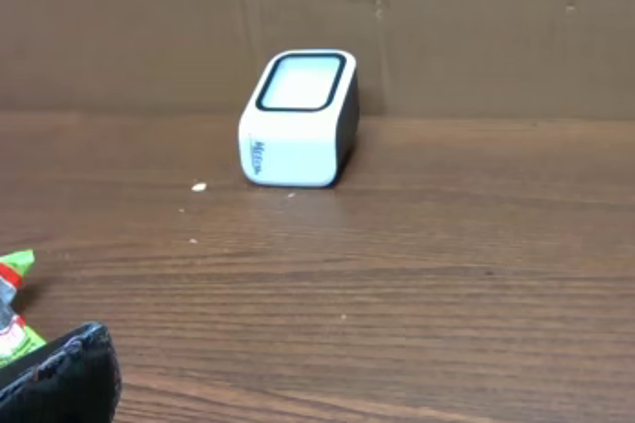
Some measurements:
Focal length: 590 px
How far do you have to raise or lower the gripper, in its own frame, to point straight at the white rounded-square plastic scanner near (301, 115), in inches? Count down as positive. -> 4.9
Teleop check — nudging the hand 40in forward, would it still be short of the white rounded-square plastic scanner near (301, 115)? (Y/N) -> N
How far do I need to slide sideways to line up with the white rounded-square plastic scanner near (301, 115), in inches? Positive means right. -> -3.5
